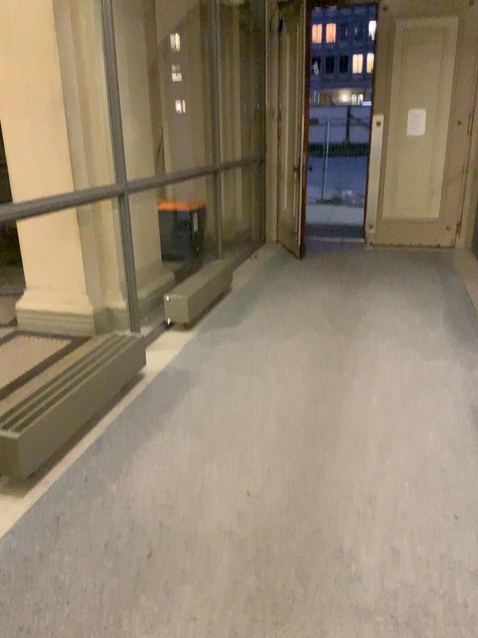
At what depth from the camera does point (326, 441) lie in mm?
2709

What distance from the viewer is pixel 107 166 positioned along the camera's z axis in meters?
4.01

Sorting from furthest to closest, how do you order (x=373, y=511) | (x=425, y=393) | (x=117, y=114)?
(x=117, y=114) → (x=425, y=393) → (x=373, y=511)

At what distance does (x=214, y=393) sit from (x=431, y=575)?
5.42 ft

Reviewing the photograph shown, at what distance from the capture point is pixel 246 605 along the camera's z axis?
1.77m

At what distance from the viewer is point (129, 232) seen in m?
4.27

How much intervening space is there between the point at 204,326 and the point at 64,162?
1.65m

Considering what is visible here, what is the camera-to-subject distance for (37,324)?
421 centimetres

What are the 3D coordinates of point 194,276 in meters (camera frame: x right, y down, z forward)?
(-0.38, -0.30, 4.53)

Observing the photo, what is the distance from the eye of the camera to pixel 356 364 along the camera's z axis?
11.9 ft

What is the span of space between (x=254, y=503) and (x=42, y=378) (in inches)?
77.1

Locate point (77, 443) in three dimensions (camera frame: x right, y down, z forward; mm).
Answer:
(-814, 666, 2674)

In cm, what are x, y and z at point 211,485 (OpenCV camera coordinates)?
(-12, 78, 237)

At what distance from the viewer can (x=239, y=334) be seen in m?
4.21

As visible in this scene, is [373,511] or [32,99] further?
[32,99]

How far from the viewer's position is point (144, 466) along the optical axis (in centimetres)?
253

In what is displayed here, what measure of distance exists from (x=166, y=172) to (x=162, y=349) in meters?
1.79

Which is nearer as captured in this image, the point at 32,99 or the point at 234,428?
the point at 234,428

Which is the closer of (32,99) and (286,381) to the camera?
(286,381)

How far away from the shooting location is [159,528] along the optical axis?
212cm

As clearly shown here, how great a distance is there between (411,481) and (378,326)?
207 cm

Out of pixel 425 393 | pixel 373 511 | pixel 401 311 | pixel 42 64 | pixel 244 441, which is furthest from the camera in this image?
pixel 401 311

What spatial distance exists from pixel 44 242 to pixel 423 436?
9.82 ft
